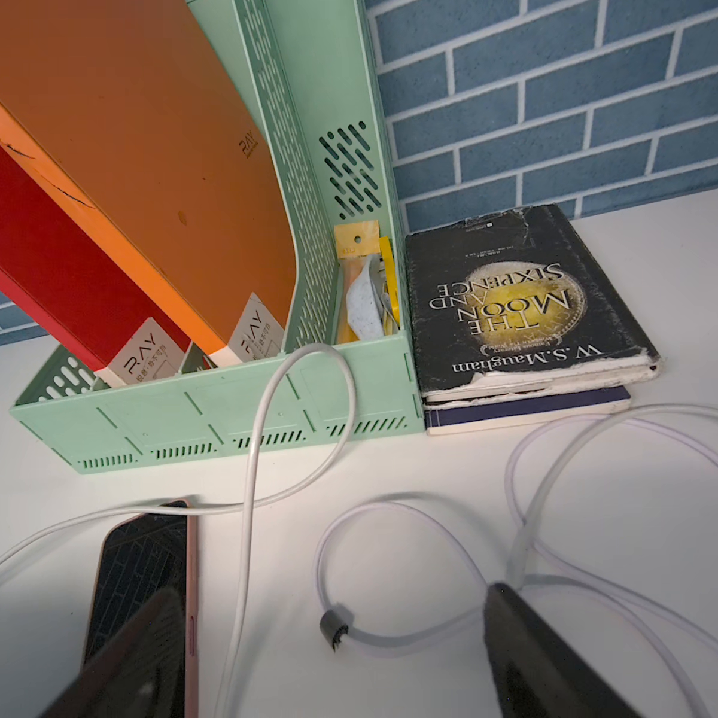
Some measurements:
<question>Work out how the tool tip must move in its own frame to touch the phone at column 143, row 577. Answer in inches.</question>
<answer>5.0 inches to the left, then 6.3 inches down, then 5.1 inches forward.</answer>
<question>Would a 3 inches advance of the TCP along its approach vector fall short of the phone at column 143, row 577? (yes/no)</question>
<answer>Yes.</answer>
